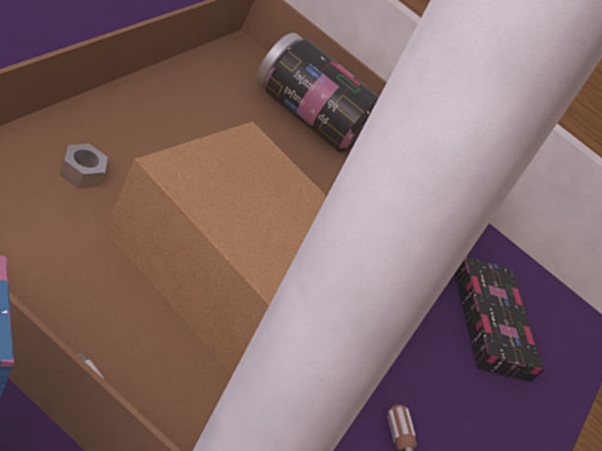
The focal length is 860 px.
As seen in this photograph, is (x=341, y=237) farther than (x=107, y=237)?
No

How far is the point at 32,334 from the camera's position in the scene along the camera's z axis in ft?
2.020

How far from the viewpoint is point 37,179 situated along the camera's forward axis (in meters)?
0.802

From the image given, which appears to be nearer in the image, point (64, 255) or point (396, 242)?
point (396, 242)

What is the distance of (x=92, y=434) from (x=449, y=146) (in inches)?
17.36

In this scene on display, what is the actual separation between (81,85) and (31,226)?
20.4 cm

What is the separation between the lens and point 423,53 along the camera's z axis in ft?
0.906

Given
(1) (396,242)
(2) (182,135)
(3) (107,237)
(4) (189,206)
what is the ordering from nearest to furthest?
(1) (396,242), (4) (189,206), (3) (107,237), (2) (182,135)

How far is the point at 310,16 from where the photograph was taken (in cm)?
118.7

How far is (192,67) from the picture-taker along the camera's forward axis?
40.79 inches

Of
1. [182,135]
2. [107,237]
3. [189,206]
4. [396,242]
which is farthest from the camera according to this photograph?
[182,135]

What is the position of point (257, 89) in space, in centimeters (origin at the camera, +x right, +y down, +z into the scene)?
(-5.4, -16.8, 106.4)

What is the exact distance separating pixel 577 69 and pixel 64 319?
542 mm

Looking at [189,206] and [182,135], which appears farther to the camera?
[182,135]

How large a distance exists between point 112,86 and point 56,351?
41.4 centimetres

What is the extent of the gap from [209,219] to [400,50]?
51.5cm

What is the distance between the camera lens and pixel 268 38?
3.698 feet

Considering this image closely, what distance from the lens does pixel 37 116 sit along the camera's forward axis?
86.0 cm

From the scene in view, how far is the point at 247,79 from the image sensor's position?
3.513 ft

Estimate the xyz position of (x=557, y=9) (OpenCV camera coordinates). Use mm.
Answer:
(74, -62, 248)

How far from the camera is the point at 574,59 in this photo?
0.259 meters

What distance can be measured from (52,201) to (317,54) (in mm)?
382

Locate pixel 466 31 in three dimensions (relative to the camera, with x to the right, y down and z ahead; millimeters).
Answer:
(50, -59, 261)
